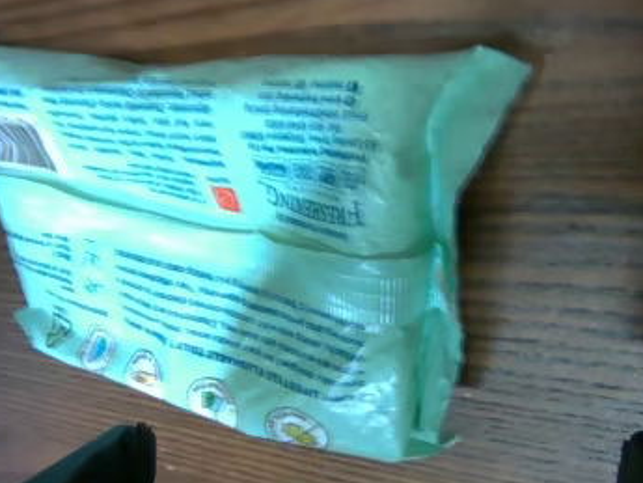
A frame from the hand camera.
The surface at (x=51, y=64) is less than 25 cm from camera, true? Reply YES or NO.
YES.
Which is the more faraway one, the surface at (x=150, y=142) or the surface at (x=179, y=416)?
The surface at (x=179, y=416).
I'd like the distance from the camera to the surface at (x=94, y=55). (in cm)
Roughly 14 cm.
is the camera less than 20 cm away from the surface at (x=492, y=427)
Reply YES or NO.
YES.
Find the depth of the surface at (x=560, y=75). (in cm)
Roughly 9 cm.
